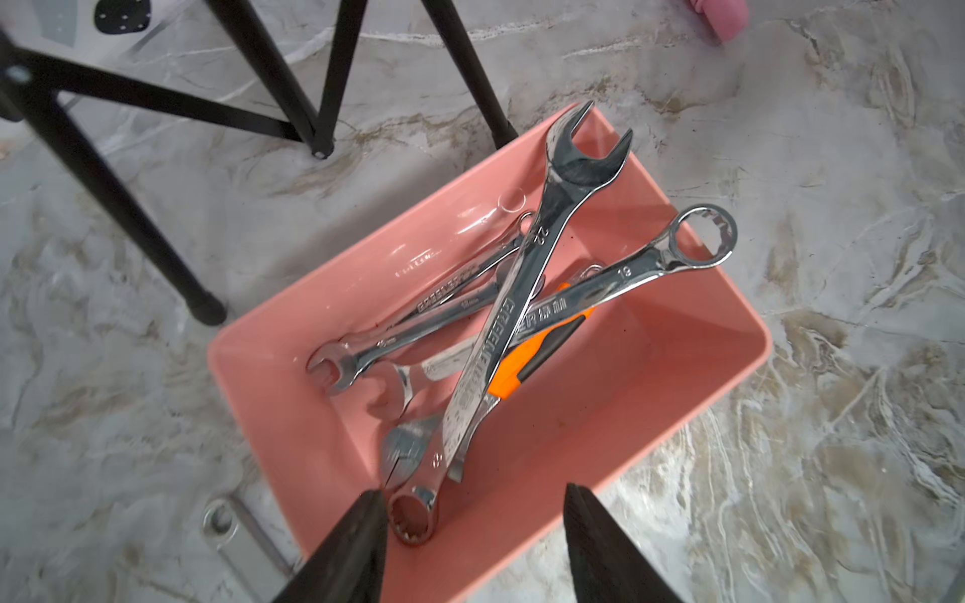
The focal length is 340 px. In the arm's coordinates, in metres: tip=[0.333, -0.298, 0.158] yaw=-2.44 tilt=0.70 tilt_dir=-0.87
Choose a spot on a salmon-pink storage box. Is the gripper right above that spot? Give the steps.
Salmon-pink storage box: pixel (668, 346)
Going straight down, the gripper lands at: (477, 440)
Error right in the picture ≈ 0.129 m
Error up in the picture ≈ 0.058 m
Picture right, in the arm's axes = (cos(yaw), sin(yaw)) = (cos(-2.44), sin(-2.44)) = (-0.764, -0.645)
Picture up, in the arm's axes = (-sin(yaw), cos(yaw)) = (0.645, -0.764)
Move = error right · picture right + error up · picture up = 0.129 · (-0.764, -0.645) + 0.058 · (0.645, -0.764) = (-0.061, -0.128) m
New position = tip + move = (0.333, -0.298) + (-0.061, -0.128) = (0.272, -0.426) m
Length of the move = √((-0.061)² + (-0.128)²) = 0.142 m
Lined up (within 0.02 m)? 0.142 ≥ 0.02, so no
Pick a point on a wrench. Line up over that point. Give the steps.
Wrench: pixel (578, 174)
Going straight down, the gripper lands at: (477, 440)
Error right in the picture ≈ 0.053 m
Error up in the picture ≈ 0.133 m
Picture right, in the arm's axes = (cos(yaw), sin(yaw)) = (cos(-2.44), sin(-2.44)) = (-0.764, -0.645)
Picture up, in the arm's axes = (-sin(yaw), cos(yaw)) = (0.645, -0.764)
Move = error right · picture right + error up · picture up = 0.053 · (-0.764, -0.645) + 0.133 · (0.645, -0.764) = (0.045, -0.136) m
New position = tip + move = (0.333, -0.298) + (0.045, -0.136) = (0.378, -0.434) m
Length of the move = √(0.045² + (-0.136)²) = 0.143 m
Lined up before the move (within 0.02 m)? 0.143 ≥ 0.02, so no
